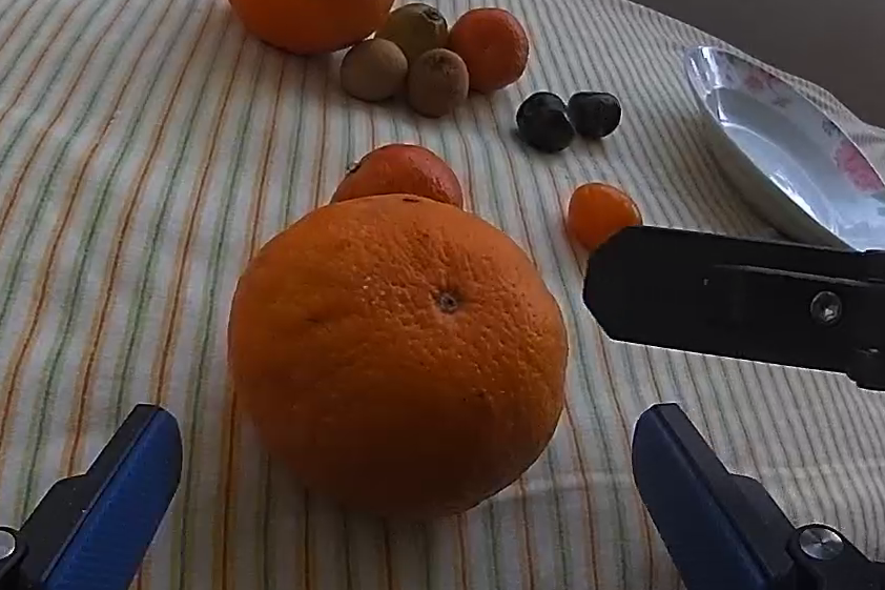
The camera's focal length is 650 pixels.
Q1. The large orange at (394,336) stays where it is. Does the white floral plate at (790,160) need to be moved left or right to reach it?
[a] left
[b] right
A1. a

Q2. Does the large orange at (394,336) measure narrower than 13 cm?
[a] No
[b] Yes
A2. b

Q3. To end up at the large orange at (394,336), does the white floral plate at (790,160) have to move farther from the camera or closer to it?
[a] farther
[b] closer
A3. b

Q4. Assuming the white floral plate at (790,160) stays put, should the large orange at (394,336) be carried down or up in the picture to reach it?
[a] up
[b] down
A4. a

